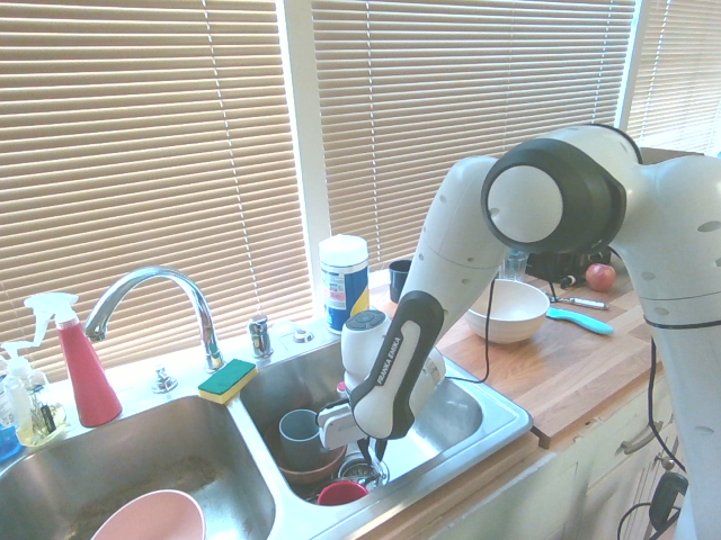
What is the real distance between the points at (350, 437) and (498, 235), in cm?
49.0
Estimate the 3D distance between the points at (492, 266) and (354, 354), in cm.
28.4
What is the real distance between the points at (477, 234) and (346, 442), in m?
0.495
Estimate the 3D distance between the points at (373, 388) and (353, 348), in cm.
11.0
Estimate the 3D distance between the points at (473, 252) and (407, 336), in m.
0.138
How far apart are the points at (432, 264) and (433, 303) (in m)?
0.048
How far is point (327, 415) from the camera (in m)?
0.790
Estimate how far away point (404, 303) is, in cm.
56.7
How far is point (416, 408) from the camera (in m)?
0.641
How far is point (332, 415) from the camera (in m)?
0.788
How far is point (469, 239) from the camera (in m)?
0.516
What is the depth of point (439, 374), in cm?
70.7
